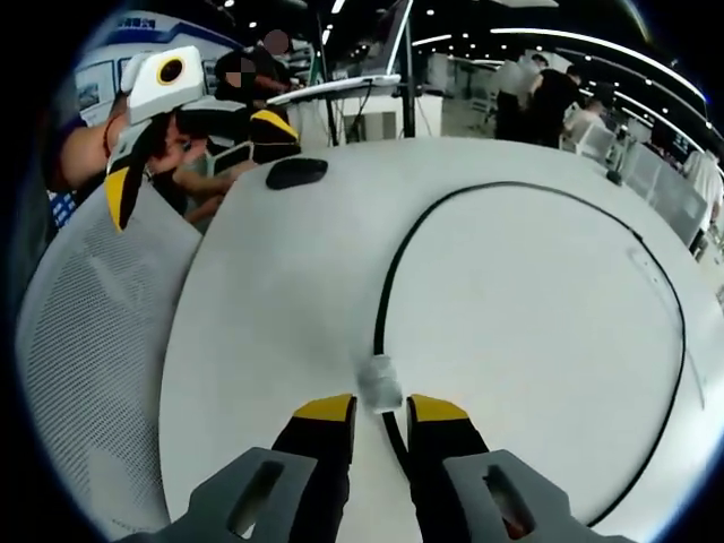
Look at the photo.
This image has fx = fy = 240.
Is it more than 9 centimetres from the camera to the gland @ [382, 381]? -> yes
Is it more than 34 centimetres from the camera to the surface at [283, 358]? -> no
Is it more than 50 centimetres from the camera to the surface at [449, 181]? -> no
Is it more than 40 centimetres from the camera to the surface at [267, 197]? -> no
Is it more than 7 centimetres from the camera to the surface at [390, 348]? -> yes
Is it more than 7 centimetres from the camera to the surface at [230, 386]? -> yes
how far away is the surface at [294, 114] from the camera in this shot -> 124.8 centimetres
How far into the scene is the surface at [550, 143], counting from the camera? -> 174.8 centimetres
